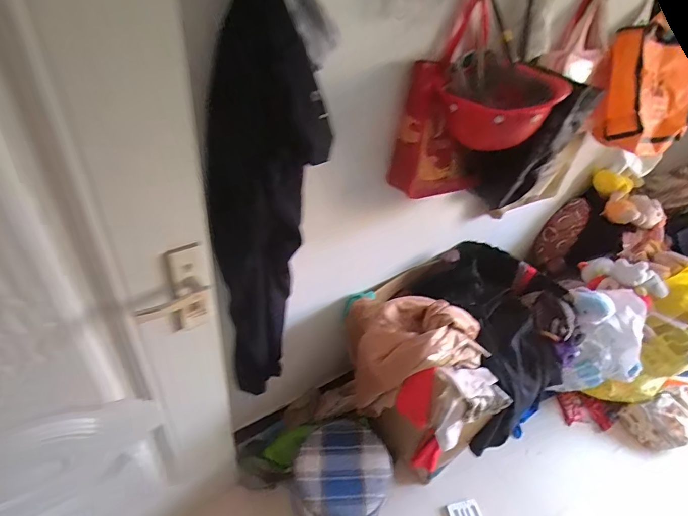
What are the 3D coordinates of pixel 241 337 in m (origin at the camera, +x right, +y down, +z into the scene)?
(-0.280, 0.215, 1.057)

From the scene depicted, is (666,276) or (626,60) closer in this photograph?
(626,60)

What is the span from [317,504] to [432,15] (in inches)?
49.12

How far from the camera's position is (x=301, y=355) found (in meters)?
1.389

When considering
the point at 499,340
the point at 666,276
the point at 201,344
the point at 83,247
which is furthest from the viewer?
the point at 666,276

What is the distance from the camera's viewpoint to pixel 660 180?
186.1 cm

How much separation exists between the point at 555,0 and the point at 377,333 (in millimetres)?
954

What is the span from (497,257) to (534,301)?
0.195 metres

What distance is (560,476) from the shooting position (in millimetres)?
1508

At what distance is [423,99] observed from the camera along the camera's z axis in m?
0.842

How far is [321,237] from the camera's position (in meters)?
1.122

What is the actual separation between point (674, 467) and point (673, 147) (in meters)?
1.455

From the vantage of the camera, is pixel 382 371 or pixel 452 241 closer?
pixel 382 371

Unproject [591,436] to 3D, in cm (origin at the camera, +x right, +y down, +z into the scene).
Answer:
(106.4, 76.7, 166.7)

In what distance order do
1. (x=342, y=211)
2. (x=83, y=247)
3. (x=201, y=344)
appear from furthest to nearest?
(x=342, y=211) > (x=201, y=344) > (x=83, y=247)

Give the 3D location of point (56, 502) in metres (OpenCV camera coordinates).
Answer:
(-0.591, 0.502, 0.799)

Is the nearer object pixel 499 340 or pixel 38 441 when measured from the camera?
pixel 38 441

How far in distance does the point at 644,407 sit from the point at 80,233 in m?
2.096

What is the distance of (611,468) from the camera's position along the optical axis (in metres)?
1.574

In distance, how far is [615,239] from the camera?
1682 mm

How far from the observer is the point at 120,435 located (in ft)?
2.704

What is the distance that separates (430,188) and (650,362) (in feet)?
4.442

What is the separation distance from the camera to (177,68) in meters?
0.501
